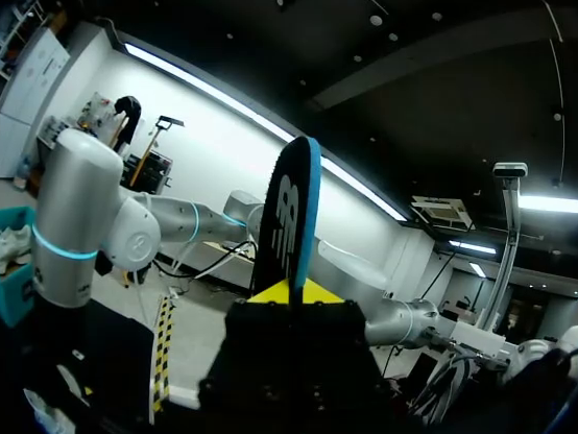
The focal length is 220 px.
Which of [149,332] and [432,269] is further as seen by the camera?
[432,269]

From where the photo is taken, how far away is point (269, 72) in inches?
107.56

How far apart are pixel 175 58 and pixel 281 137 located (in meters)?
2.041

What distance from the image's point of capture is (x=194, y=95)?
107.28 inches

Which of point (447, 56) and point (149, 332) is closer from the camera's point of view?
point (149, 332)

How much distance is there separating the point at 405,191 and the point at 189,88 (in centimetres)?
431.8

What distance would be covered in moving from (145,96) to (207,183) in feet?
5.684

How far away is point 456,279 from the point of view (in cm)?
507.1

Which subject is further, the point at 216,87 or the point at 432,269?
the point at 432,269

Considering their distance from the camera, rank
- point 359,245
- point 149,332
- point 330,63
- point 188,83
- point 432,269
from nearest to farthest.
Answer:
1. point 149,332
2. point 330,63
3. point 188,83
4. point 359,245
5. point 432,269

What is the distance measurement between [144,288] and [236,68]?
3098 millimetres

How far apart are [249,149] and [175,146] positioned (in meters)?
1.115

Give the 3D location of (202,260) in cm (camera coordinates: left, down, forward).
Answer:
(131.5, 67.6, 314.9)

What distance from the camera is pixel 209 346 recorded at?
171.0 centimetres

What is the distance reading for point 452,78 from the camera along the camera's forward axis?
146.4 centimetres

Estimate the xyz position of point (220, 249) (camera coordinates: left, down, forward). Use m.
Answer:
(0.865, 0.423, 2.681)

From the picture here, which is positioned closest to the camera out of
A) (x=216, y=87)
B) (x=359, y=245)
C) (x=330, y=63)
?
(x=330, y=63)

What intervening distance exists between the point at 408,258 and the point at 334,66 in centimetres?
409.9

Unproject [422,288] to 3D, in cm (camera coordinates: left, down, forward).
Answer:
(-361.9, 202.7, 501.7)

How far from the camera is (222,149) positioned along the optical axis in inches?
117.64

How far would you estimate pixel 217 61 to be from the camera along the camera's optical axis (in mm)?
2421

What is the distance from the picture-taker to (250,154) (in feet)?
10.357

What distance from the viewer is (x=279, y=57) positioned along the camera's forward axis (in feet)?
7.987
